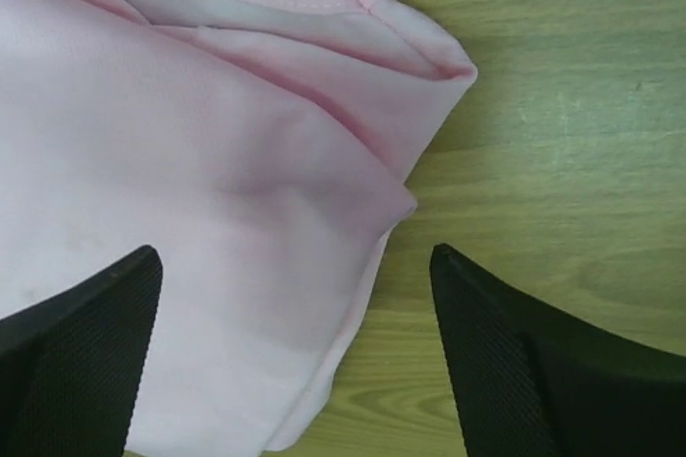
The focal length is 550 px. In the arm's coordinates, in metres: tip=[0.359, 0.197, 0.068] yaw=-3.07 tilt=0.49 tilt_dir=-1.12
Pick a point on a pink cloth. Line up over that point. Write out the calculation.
Pink cloth: pixel (99, 82)
Spot straight below the gripper: (308, 222)
Error right in the image ≈ -0.067 m
Error up in the image ≈ 0.041 m
Image right, in the arm's axes = (cos(yaw), sin(yaw)) = (cos(-3.07), sin(-3.07)) = (-0.997, -0.072)
Image up, in the arm's axes = (-sin(yaw), cos(yaw)) = (0.072, -0.997)
Move = error right × image right + error up × image up = -0.067 × (-0.997, -0.072) + 0.041 × (0.072, -0.997) = (0.070, -0.036) m
Target = tip + move = (0.359, 0.197) + (0.070, -0.036) = (0.429, 0.161) m
Length of the move = √(0.070² + (-0.036)²) = 0.079 m
Lined up to begin with (within 0.02 m)? 0.079 ≥ 0.02, so no
